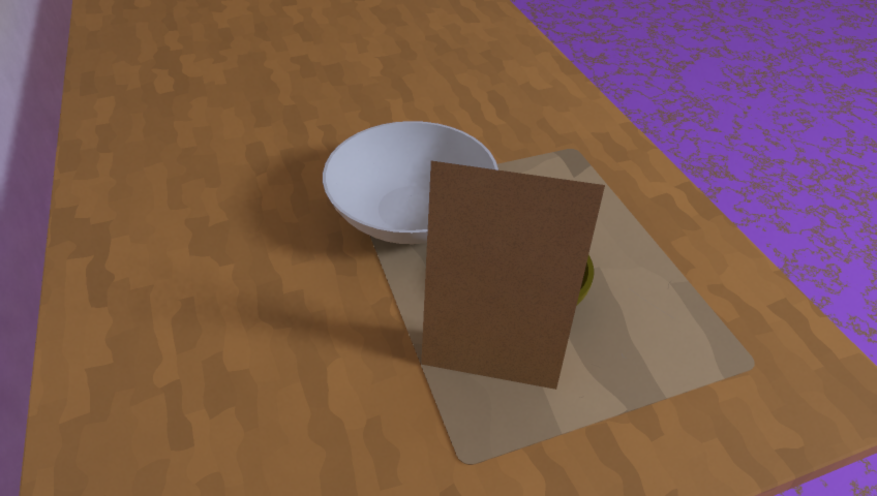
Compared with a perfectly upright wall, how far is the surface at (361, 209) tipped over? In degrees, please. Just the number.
57
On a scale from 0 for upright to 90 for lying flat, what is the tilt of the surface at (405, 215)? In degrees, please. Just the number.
90
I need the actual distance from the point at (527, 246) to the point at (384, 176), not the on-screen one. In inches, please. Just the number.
11.2
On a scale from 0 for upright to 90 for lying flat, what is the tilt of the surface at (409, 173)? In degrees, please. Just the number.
58
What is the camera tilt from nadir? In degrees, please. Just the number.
44
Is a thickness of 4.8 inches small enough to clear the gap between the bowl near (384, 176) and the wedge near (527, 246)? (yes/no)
no
